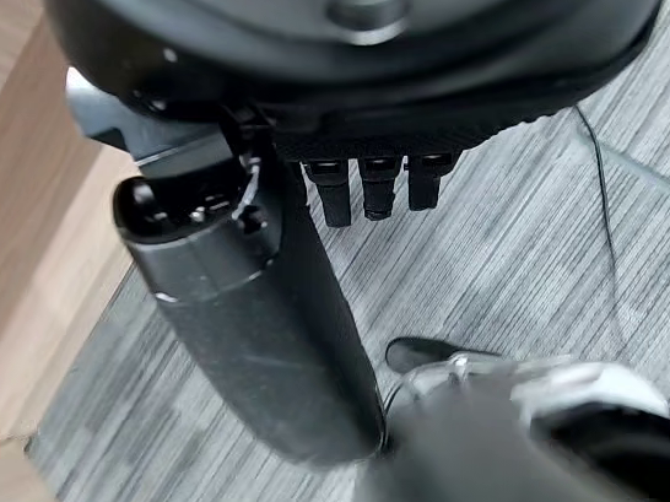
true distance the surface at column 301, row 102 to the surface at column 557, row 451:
14 cm
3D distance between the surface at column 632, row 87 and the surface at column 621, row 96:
2 cm
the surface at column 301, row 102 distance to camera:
6 cm
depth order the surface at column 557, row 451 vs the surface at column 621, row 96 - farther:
the surface at column 621, row 96
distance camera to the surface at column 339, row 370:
9 cm
